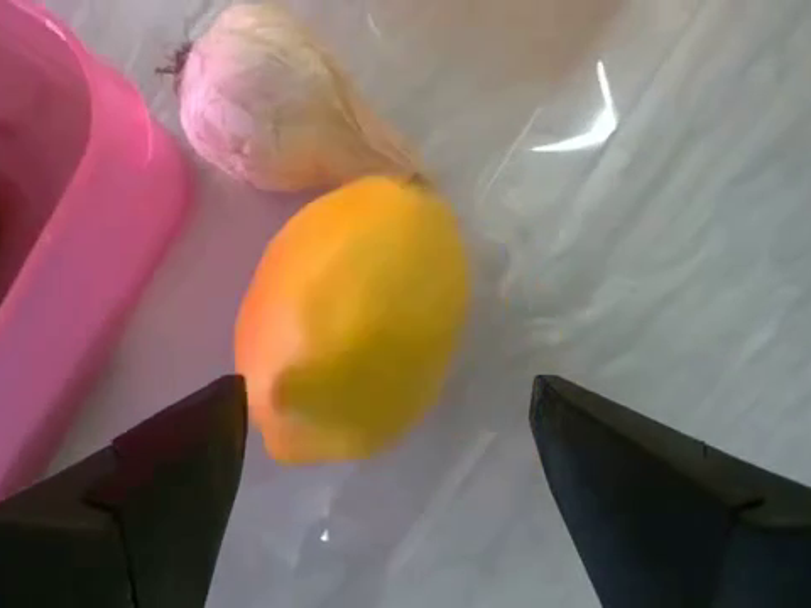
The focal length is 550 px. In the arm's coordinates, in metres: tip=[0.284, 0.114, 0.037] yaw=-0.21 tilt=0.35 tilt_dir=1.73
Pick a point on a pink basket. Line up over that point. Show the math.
Pink basket: pixel (56, 289)
Where the gripper would land: (399, 395)
Offset right in the picture ≈ -0.071 m
Offset up in the picture ≈ 0.023 m
Picture right, in the arm's axes = (cos(yaw), sin(yaw)) = (cos(-0.21), sin(-0.21)) = (0.978, -0.208)
Picture up, in the arm's axes = (-sin(yaw), cos(yaw)) = (0.208, 0.978)
Move = offset right × picture right + offset up × picture up = -0.071 × (0.978, -0.208) + 0.023 × (0.208, 0.978) = (-0.065, 0.037) m
Target = tip + move = (0.284, 0.114) + (-0.065, 0.037) = (0.219, 0.151) m
Length of the move = √((-0.065)² + 0.037²) = 0.075 m
Already lined up (within 0.02 m)? 0.075 ≥ 0.02, so no
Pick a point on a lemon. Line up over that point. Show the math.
Lemon: pixel (352, 321)
Where the gripper would land: (399, 395)
Offset right in the picture ≈ -0.009 m
Offset up in the picture ≈ 0.015 m
Picture right, in the arm's axes = (cos(yaw), sin(yaw)) = (cos(-0.21), sin(-0.21)) = (0.978, -0.208)
Picture up, in the arm's axes = (-sin(yaw), cos(yaw)) = (0.208, 0.978)
Move = offset right × picture right + offset up × picture up = -0.009 × (0.978, -0.208) + 0.015 × (0.208, 0.978) = (-0.006, 0.017) m
Target = tip + move = (0.284, 0.114) + (-0.006, 0.017) = (0.278, 0.131) m
Length of the move = √((-0.006)² + 0.017²) = 0.018 m
Already lined up (within 0.02 m)? 0.018 < 0.02, so yes
